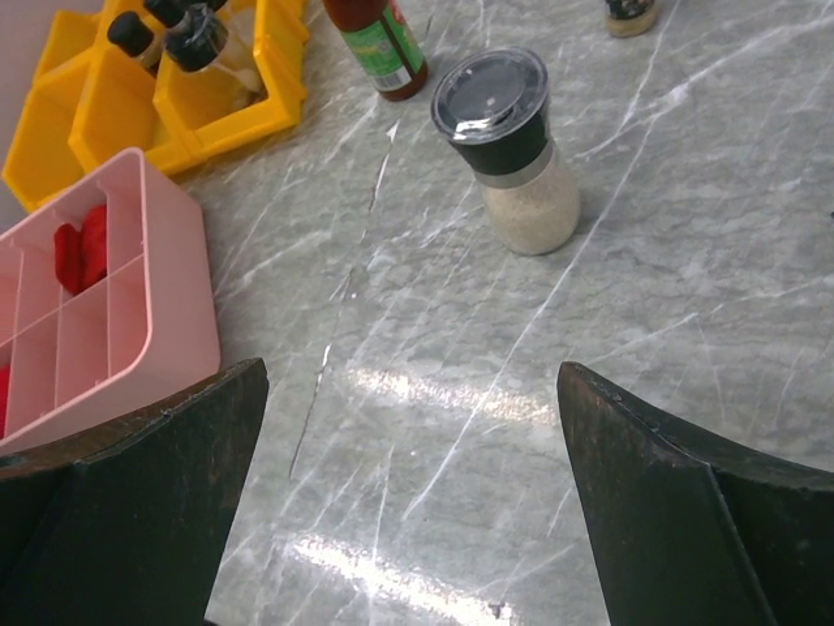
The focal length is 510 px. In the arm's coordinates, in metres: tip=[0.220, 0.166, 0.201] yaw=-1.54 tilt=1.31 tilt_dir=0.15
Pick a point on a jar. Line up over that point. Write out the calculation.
Jar: pixel (490, 101)
Where the gripper would land: (552, 456)
Offset right in the picture ≈ 0.012 m (measured parallel to the ground, though from here the point appears left of the landing spot)
Offset up in the picture ≈ 0.158 m
Picture right, in the arm's axes = (cos(yaw), sin(yaw)) = (cos(-1.54), sin(-1.54)) = (0.031, -1.000)
Picture up, in the arm's axes = (-sin(yaw), cos(yaw)) = (1.000, 0.031)
Move = offset right * picture right + offset up * picture up = 0.012 * (0.031, -1.000) + 0.158 * (1.000, 0.031) = (0.158, -0.007) m
Target = tip + move = (0.220, 0.166) + (0.158, -0.007) = (0.378, 0.159) m
Length of the move = sqrt(0.158^2 + (-0.007)^2) = 0.158 m
Lined up before moving (within 0.02 m)? 0.158 >= 0.02, so no
